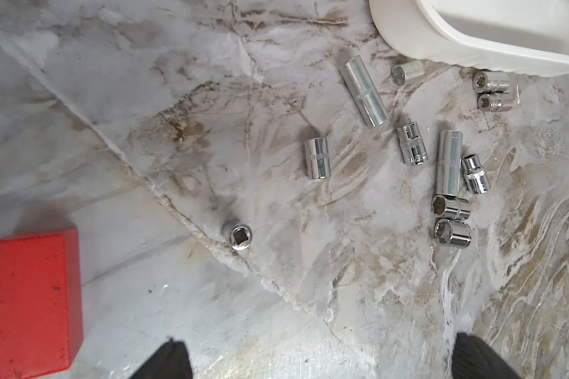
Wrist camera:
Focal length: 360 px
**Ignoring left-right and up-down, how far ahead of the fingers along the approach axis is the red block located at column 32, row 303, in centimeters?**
5.0 centimeters

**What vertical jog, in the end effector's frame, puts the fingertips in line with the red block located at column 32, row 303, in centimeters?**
down: 3.7 centimeters

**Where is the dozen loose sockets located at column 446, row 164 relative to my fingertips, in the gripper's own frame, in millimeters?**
right: 95 millimeters; down: 43 millimeters; forward: 180 millimeters

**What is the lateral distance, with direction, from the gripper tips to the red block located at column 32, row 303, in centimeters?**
left: 12.8 centimeters

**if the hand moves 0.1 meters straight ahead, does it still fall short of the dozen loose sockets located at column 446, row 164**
yes

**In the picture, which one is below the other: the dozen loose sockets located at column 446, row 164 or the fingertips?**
the fingertips

